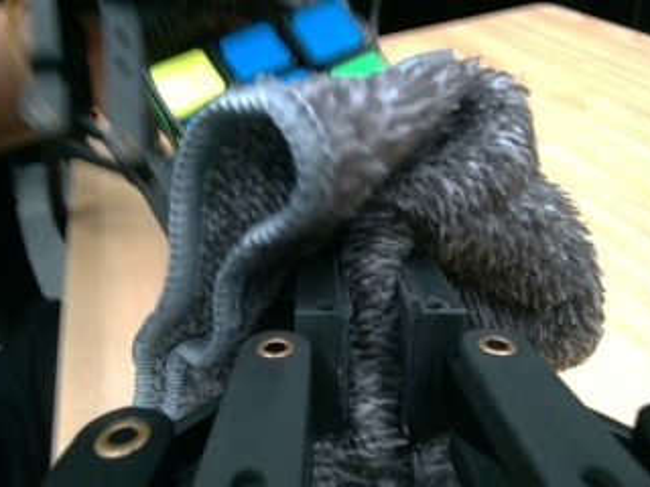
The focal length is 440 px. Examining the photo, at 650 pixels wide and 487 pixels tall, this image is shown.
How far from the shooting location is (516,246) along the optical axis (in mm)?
92

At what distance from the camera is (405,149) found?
8.8cm

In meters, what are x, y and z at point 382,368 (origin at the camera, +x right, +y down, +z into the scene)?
(0.011, 0.024, 0.084)

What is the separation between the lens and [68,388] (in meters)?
0.211

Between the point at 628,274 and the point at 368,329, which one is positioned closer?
the point at 368,329

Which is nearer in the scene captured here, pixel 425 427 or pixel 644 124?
pixel 425 427

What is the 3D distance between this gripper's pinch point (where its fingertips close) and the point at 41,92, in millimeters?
94

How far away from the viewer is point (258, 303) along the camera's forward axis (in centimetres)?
9.1

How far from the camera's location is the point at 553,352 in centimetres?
10.3

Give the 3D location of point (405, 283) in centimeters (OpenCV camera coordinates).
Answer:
(1.5, 0.7, 8.3)

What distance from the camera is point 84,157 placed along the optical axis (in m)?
0.123

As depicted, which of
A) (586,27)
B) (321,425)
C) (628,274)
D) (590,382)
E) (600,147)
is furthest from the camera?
(586,27)

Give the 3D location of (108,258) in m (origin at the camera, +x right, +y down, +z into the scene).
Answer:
(-0.136, 0.010, 0.276)

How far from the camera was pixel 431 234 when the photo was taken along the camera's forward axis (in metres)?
0.090

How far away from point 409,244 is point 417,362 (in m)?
0.025

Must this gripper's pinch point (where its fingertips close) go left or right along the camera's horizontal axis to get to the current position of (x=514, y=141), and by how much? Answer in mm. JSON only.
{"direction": "right", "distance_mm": 31}

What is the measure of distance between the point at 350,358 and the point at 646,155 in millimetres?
338

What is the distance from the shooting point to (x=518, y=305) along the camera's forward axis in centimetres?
9.9

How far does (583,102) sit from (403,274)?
1.259ft

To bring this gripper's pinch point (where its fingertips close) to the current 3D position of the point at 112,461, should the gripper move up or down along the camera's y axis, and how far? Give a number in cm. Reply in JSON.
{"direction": "down", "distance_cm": 2.0}

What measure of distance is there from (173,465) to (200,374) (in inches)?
1.46

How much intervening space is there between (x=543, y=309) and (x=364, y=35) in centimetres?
10.7

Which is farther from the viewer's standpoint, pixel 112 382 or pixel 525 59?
pixel 525 59

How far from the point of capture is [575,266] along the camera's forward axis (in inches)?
3.74

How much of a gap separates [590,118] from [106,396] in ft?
1.303

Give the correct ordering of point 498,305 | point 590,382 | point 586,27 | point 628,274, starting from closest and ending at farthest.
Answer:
point 498,305 < point 590,382 < point 628,274 < point 586,27

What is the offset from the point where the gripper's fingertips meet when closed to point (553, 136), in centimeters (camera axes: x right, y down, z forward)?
(17.1, -9.0, 23.3)
